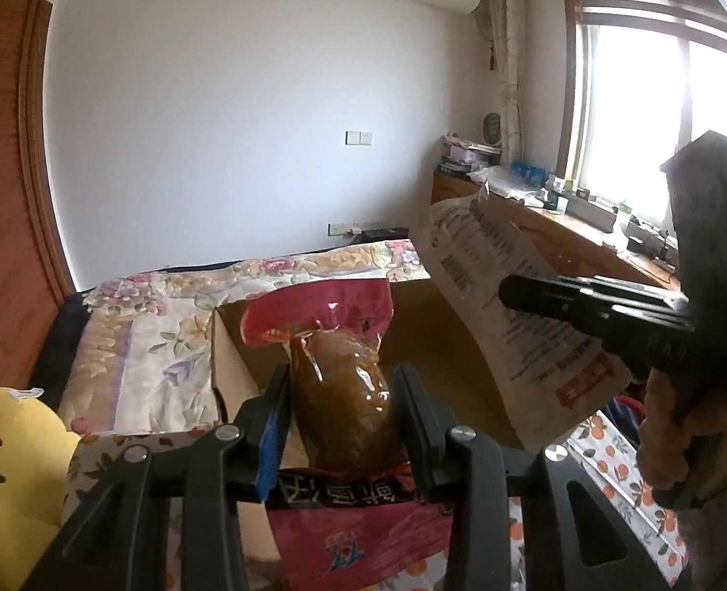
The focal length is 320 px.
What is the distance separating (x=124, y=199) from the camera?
1379 mm

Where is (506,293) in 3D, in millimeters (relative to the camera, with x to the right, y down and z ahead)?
(77, -1, 159)

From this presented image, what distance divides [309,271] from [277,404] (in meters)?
1.072

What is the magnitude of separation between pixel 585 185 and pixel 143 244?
2.719 m

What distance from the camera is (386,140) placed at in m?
1.844

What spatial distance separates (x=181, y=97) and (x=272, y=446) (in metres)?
1.859

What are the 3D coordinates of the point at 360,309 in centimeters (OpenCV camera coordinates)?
(-0.1, 0.6, 12.4)

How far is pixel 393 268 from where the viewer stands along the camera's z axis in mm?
1210

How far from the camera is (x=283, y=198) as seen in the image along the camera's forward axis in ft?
5.910

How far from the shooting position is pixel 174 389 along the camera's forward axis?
61.6 cm

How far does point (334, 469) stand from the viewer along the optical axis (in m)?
0.086

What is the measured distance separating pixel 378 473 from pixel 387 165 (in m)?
2.068

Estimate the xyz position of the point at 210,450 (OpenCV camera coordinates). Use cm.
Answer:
(-3.8, 3.9, 6.6)

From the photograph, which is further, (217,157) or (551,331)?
(217,157)

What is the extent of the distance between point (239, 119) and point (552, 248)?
69.23 inches

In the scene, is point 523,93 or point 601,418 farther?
point 523,93

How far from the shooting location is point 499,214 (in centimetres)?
17.7

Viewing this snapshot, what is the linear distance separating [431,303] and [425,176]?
1926 mm

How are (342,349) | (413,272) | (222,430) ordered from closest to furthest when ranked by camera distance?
(222,430), (342,349), (413,272)

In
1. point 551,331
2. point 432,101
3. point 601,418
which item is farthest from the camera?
point 432,101

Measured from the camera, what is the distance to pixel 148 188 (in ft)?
4.654

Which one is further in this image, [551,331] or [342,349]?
[551,331]

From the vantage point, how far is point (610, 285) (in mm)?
150
